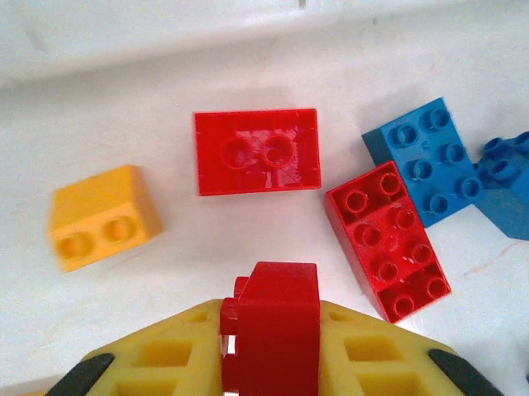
How wide do my fingers need to spread to hold the red lego at <250, 152>?
3.1 cm

How long is the red lego at <250, 152>?
4.6 cm

what is distance of the yellow brick at <103, 214> to the camera
11.3 cm

Give me the direct distance from the yellow brick at <103, 214> to the blue block at <421, 140>.
12.9 cm

